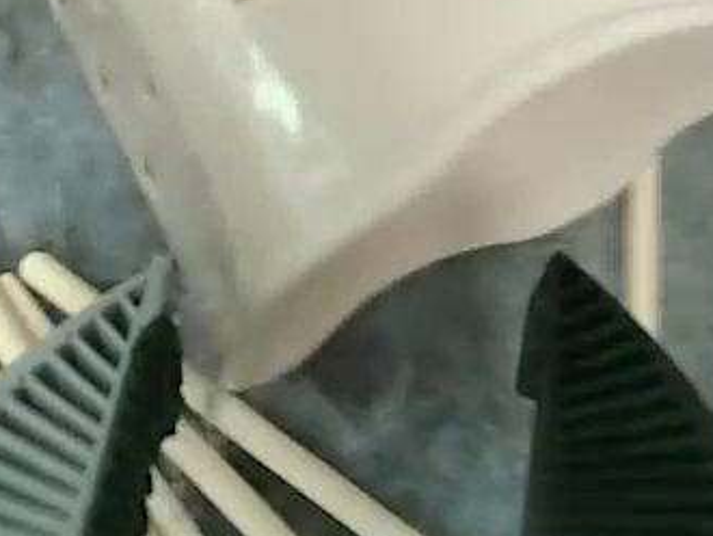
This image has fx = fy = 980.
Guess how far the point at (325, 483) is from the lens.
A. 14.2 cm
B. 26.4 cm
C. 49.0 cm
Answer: A
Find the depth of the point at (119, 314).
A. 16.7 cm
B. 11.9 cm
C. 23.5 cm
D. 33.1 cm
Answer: B
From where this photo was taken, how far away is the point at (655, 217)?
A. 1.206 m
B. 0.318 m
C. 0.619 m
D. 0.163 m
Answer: D
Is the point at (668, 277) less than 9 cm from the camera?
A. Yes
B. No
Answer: B
